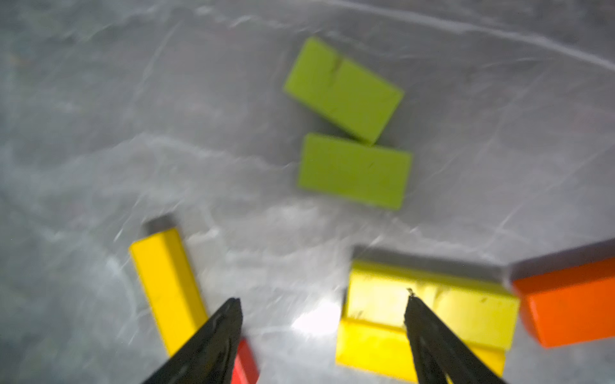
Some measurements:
To face the long yellow bar at pixel (372, 347) head-on, the hand should translate 3.5cm to the right and 5.1cm down.
Lining the jaws up with the red block at pixel (244, 370) requires a translation of 4.9cm to the left and 8.4cm down.
Moving straight along its axis, the tool tip reaches the level of the red block at pixel (244, 370) after 1.9cm.
Only counting the approach direction, the long yellow bar at pixel (372, 347) is forward of the fingertip plane by 1.5cm.
The distance between the lens and the orange bar at pixel (567, 298) is 11.0cm.
